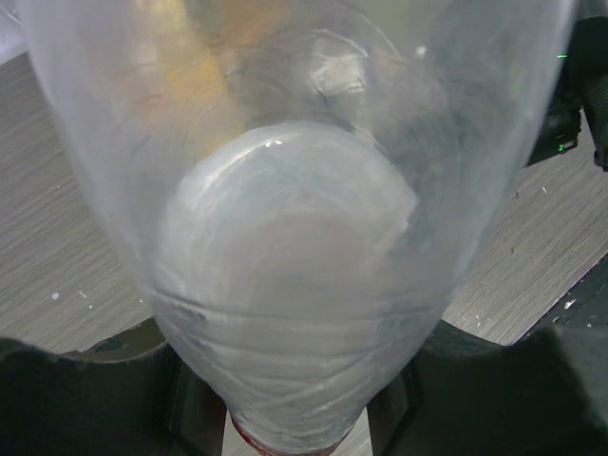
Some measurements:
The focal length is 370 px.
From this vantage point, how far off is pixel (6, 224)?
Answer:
438 mm
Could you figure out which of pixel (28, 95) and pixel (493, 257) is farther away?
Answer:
Pixel (28, 95)
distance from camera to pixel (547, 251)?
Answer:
422 mm
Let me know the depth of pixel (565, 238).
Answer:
427 mm
